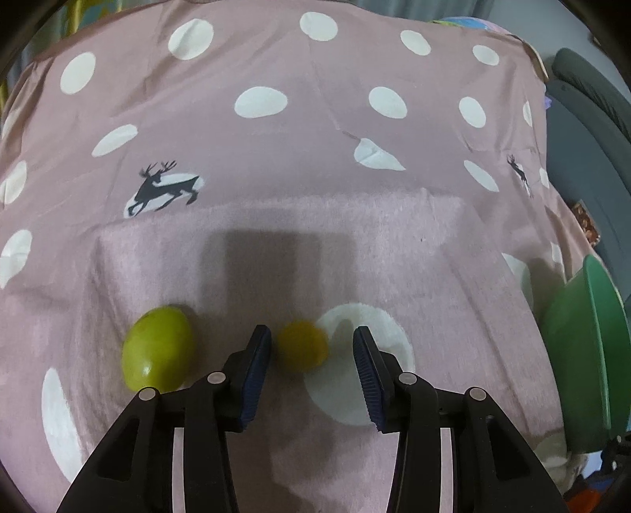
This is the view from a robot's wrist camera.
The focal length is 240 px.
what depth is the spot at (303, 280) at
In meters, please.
I'd estimate 0.140 meters.

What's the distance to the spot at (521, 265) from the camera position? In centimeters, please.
It's about 19.1 centimeters away.

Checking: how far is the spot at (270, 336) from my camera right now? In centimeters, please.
About 11.5 centimeters from the camera.

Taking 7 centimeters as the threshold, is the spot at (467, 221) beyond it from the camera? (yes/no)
yes

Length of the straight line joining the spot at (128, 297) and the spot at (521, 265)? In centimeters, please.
About 34.1 centimeters apart.

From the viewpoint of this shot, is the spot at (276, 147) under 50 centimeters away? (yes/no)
yes

